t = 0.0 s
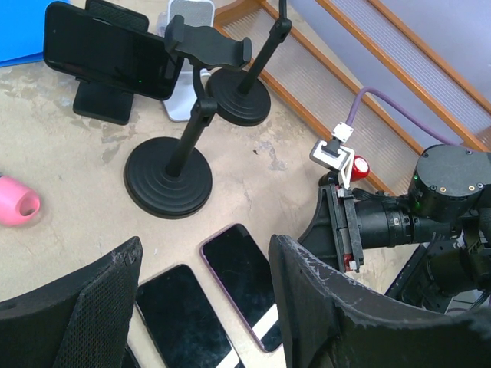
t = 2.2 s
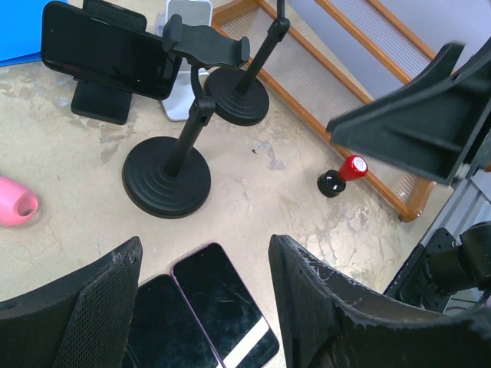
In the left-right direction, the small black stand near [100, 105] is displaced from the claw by 0.16 m left.
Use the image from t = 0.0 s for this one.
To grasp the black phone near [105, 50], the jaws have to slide left.
